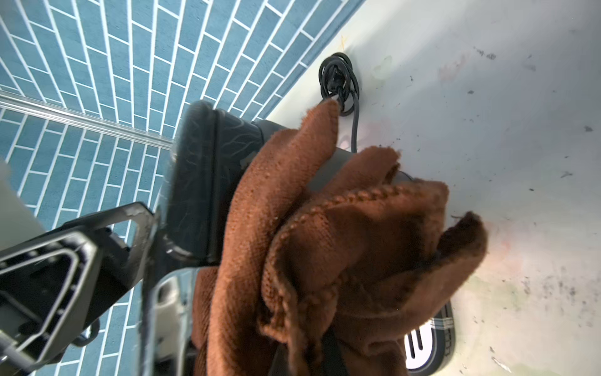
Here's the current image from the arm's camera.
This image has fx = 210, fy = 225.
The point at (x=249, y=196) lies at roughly 0.072 m from the camera.
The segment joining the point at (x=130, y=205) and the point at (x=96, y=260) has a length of 0.043 m.
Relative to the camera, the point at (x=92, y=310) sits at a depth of 0.153 m.
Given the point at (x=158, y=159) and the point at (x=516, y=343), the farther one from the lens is the point at (x=158, y=159).
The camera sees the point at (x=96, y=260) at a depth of 0.118 m.
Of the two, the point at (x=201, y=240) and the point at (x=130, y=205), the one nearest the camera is the point at (x=201, y=240).
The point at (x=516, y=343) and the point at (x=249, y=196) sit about 0.234 m from each other.
